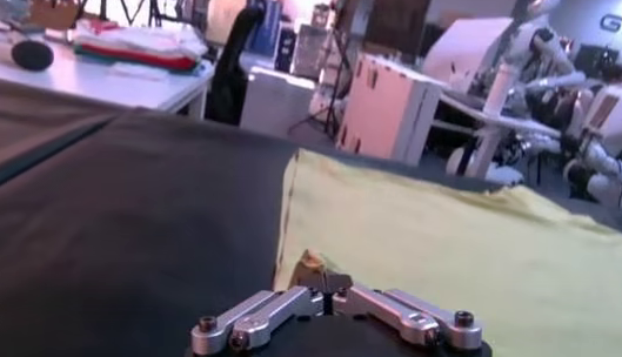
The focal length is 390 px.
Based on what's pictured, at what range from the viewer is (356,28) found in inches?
121.39

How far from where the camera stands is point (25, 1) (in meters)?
2.262

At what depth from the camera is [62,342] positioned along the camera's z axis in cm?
23.4

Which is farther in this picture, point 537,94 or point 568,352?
point 537,94

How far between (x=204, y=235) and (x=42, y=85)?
514 mm

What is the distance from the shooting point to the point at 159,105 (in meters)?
0.717

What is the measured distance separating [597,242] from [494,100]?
102.5 cm

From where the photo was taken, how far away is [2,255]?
0.941ft

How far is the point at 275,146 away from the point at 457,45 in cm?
252.6

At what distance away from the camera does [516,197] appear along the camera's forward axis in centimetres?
65.2

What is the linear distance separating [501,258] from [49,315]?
1.485 ft

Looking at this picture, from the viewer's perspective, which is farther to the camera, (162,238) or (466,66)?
(466,66)

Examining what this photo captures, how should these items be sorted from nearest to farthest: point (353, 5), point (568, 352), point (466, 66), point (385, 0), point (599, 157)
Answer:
point (568, 352), point (599, 157), point (385, 0), point (466, 66), point (353, 5)

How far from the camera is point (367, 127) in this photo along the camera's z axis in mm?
1616

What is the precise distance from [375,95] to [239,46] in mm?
686

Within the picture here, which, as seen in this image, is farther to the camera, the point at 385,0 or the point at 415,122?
the point at 385,0

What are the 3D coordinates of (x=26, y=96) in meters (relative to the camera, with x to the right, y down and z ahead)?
(-0.438, -0.125, 0.590)

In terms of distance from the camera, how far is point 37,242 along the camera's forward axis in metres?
0.308

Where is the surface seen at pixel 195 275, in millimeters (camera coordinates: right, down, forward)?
(-96, 80, 317)

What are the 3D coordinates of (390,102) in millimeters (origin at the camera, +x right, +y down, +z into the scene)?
(289, -274, 1410)

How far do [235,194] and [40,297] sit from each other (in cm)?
23.0

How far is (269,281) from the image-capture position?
33.3 cm

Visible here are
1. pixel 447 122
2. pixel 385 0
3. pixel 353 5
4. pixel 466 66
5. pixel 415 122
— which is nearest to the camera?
pixel 415 122
